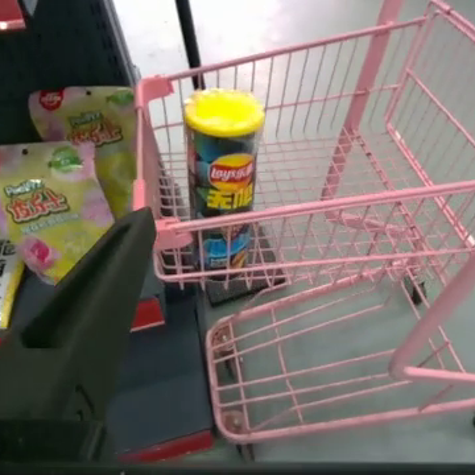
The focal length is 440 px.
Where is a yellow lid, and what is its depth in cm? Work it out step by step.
Position in the image: (223, 111)
Edges: (185, 112), (263, 112)
Apparent size = 263 - 185 = 78 px
Actual size: about 6.6 cm
Distance from the camera = focal length * actual size / apparent size = 440 * 6.6 / 78 = 37.2 cm
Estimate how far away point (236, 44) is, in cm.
221.5
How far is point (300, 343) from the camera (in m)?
1.083
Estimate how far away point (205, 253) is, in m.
0.471
